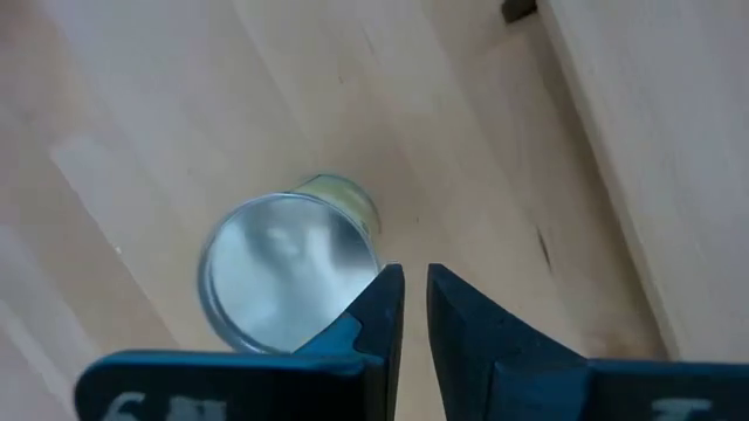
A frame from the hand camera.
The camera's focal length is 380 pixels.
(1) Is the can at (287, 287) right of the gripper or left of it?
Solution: Left.
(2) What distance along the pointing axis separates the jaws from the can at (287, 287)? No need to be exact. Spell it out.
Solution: Four centimetres.
